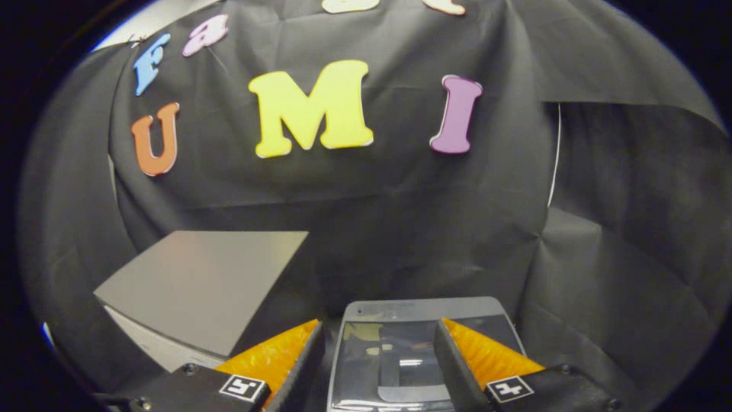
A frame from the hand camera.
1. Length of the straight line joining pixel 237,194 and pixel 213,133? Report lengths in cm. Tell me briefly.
Roughly 26.2cm.
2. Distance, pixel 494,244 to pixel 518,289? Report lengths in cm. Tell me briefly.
Estimated: 23.8cm.
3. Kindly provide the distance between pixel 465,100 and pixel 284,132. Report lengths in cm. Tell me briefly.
The distance is about 55.7cm.
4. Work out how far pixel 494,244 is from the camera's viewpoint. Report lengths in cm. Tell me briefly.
Maybe 84.5cm.
